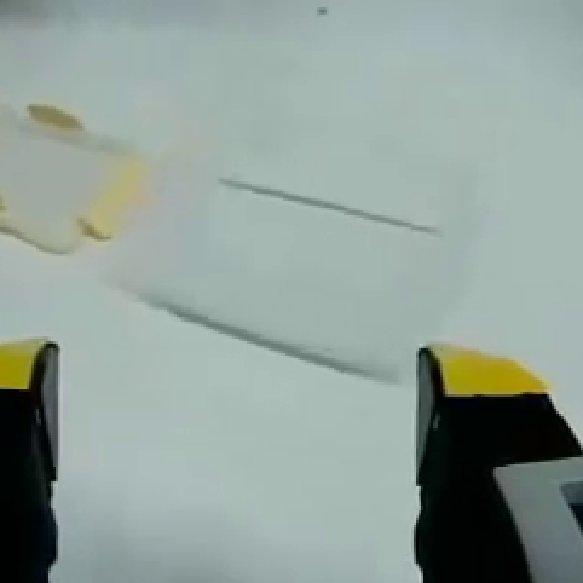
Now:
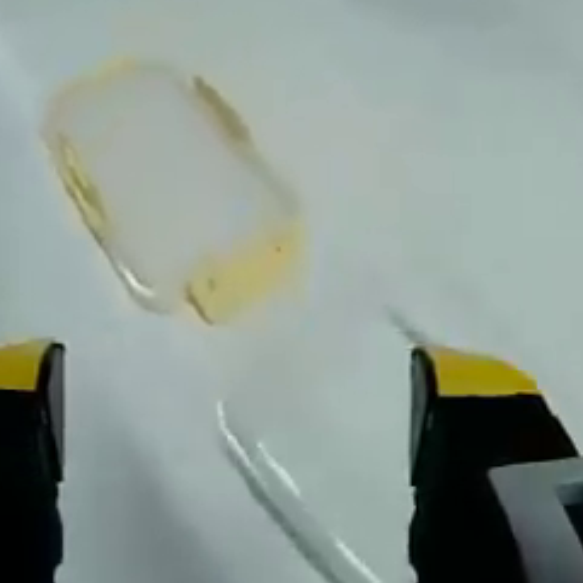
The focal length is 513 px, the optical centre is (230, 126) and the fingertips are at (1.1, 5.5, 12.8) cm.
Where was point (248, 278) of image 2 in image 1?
[117, 202]
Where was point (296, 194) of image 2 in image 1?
[130, 145]
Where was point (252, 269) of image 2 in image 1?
[118, 196]
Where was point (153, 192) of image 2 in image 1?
[33, 189]
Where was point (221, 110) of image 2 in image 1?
[54, 118]
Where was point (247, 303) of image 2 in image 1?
[123, 215]
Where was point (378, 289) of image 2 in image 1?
[210, 171]
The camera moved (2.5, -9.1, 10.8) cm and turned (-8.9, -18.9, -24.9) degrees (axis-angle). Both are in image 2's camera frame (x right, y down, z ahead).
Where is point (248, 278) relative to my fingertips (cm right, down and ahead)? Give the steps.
Same point in image 1: (117, 202)
Lens distortion: small
With the camera's turn undone = (117, 202) rotated by (8.9, 18.9, 24.9) degrees = (280, 106)
Disparity in y = 106 − 278 = -172 px
Pixels from centre = 106 − 126 = -20 px
Depth = (focal length × move down − pixels from centre × move ahead) ÷ disparity = (513 × (-9.1) − (-20) × 10.8) ÷ (-172) = (-4668.3 − (-216)) ÷ (-172) = -4452.3 ÷ (-172) = 25.9 cm
Right of the camera ≈ 0.9 cm
Down from the camera ≈ 7.9 cm
From the fingertips = (right, down, depth) − fingertips = (0.9, 7.9, 25.9) − (1.1, 5.5, 12.8) = (-0.2, 2.4, 13.1) cm
If I closed now, would that point be between the fingertips? no
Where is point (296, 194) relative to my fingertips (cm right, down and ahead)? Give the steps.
Same point in image 1: (130, 145)
Lens distortion: small
With the camera's turn undone = (130, 145) rotated by (8.9, 18.9, 24.9) degrees = (314, 60)
Disparity in y = 60 − 194 = -134 px
Pixels from centre = 60 − 126 = -66 px
Depth = (focal length × move down − pixels from centre × move ahead) ÷ disparity = (513 × (-9.1) − (-66) × 10.8) ÷ (-134) = (-4668.3 − (-712.8)) ÷ (-134) = -3955.5 ÷ (-134) = 29.5 cm
Right of the camera = (x − centre x) × depth ÷ focal length = (296 − 230) × 29.5 ÷ 513 = 3.8 cm
Down from the camera = (y − centre y) × depth ÷ focal length = (194 − 126) × 29.5 ÷ 513 = 3.9 cm
From the fingertips = (right, down, depth) − fingertips = (3.8, 3.9, 29.5) − (1.1, 5.5, 12.8) = (2.7, -1.6, 16.7) cm
If I closed now, would that point be between the fingertips? no
